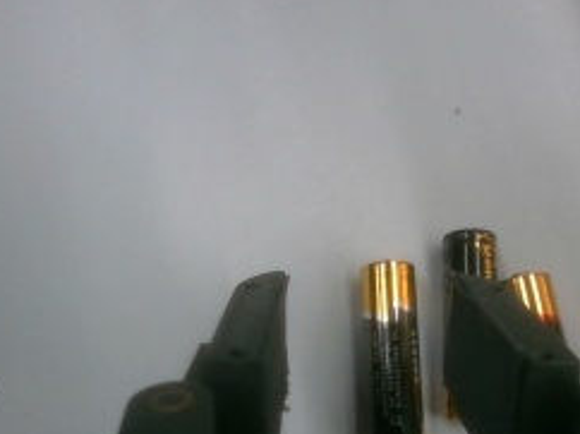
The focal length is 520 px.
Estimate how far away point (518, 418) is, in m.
0.072
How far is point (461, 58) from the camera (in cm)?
16.2
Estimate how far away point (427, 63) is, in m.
0.160
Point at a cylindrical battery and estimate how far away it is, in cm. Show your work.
Location: (387, 276)
Edge pixels: (369, 363), (417, 361)
Size in the image = √((417 − 369)² + (363 − 361)²) = 48 px
Physical size ≈ 1.2 cm
Distance = focal length × physical size / size in the image = 520 × 1.2 / 48 = 13.0 cm
